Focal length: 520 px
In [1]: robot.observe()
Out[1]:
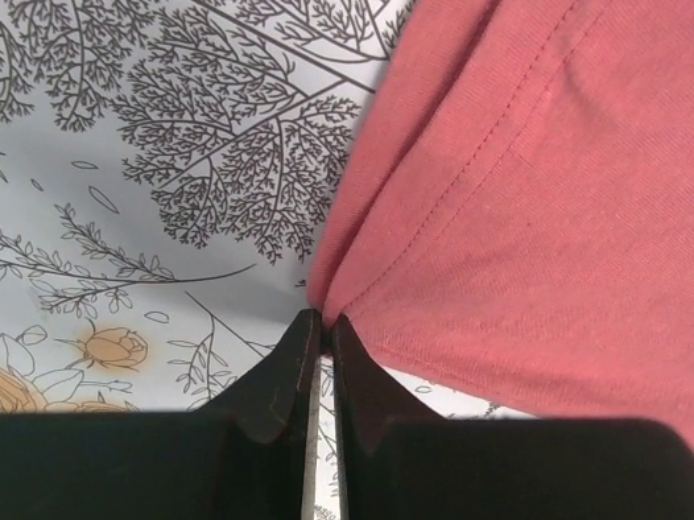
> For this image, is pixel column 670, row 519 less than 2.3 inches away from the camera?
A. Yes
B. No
A
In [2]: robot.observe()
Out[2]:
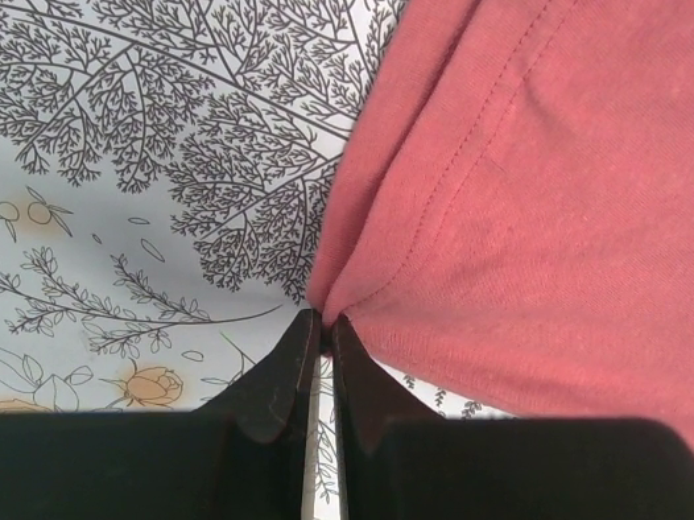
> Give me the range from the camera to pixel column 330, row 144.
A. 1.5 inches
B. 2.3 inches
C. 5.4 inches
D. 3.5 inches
C
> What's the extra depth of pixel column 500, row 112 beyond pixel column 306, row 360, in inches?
0.8 inches
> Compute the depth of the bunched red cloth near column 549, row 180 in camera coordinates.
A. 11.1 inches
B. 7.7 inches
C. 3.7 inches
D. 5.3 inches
D
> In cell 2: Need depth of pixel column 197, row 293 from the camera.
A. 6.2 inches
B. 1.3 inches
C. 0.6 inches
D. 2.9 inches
A
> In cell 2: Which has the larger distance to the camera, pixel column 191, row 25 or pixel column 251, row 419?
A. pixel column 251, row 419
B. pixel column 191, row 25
B
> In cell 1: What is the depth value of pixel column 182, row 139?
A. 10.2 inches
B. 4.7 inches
B
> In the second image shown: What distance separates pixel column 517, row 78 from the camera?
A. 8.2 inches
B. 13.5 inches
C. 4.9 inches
C
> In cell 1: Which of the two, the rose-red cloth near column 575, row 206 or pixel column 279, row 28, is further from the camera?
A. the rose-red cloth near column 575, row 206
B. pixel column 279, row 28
A
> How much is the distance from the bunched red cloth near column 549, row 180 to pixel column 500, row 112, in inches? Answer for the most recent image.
0.9 inches
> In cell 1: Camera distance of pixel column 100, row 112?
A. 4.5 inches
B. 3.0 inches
A
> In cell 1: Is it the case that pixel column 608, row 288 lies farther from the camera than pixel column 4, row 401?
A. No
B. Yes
A
